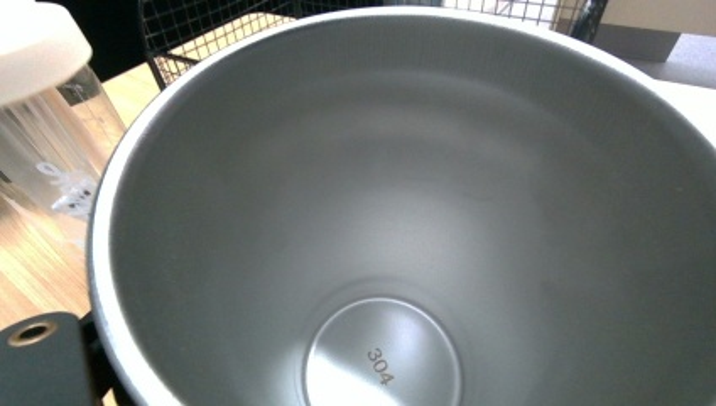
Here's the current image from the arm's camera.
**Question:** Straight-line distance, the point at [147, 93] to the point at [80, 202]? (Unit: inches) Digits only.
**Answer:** 13

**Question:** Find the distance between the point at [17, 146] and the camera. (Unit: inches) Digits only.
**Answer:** 7

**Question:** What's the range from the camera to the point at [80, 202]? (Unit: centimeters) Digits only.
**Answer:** 20

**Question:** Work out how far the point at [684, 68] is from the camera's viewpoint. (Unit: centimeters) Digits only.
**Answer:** 173

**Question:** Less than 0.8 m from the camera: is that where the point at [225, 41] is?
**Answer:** yes

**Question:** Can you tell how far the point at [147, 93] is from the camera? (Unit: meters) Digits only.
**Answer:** 0.47

